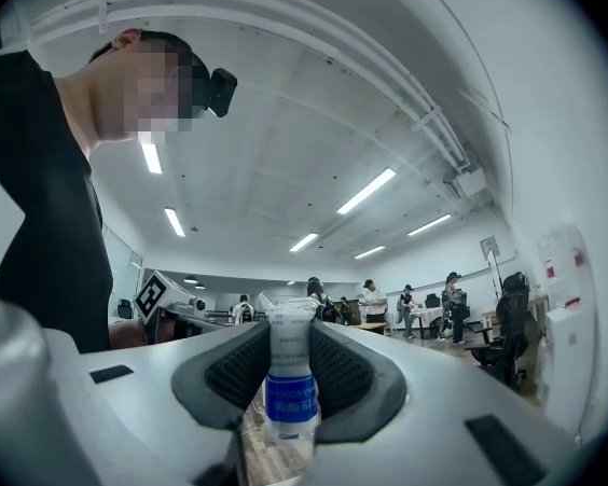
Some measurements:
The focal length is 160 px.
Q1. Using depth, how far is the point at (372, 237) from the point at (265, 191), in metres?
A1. 4.027

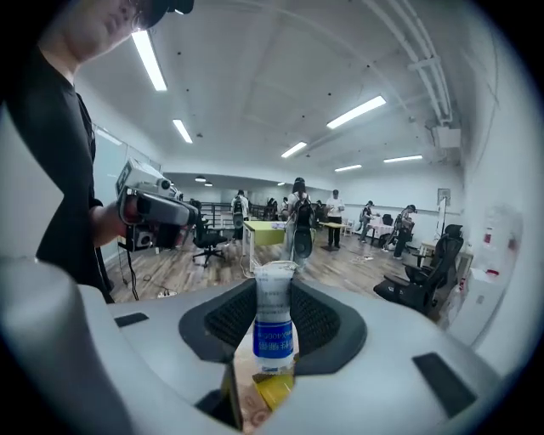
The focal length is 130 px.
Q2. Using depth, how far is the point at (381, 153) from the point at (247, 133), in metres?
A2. 4.913

